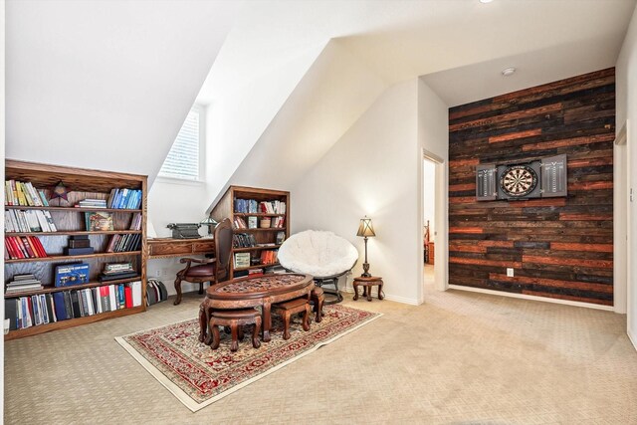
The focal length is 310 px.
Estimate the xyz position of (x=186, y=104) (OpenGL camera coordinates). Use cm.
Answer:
(-128, 105, -305)

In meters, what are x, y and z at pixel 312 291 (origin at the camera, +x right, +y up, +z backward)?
(-0.07, -0.81, -3.24)

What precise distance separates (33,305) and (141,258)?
1.01m

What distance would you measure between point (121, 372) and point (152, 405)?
1.84 feet

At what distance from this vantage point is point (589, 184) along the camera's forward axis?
388 centimetres

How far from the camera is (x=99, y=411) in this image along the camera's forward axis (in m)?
1.79

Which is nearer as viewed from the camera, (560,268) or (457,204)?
(560,268)

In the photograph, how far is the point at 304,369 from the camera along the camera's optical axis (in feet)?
7.46

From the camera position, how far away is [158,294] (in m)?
4.01

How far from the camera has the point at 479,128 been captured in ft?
15.5

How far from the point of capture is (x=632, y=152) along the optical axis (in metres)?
2.80

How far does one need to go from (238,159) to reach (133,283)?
1.97 meters

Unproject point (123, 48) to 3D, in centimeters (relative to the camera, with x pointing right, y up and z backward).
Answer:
(-151, 128, -245)

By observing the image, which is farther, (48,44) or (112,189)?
(112,189)

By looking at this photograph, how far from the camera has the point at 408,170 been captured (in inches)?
161

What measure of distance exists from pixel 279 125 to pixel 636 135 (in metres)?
3.48

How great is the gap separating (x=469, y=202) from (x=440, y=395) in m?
3.46

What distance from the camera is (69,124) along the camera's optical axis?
2787mm

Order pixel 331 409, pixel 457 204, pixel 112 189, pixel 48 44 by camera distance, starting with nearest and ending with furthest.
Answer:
pixel 331 409 < pixel 48 44 < pixel 112 189 < pixel 457 204

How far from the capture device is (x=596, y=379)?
2137 millimetres

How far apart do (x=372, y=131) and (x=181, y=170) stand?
2.89 meters

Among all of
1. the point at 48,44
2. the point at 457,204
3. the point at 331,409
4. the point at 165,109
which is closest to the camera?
the point at 331,409

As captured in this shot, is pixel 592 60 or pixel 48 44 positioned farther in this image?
pixel 592 60
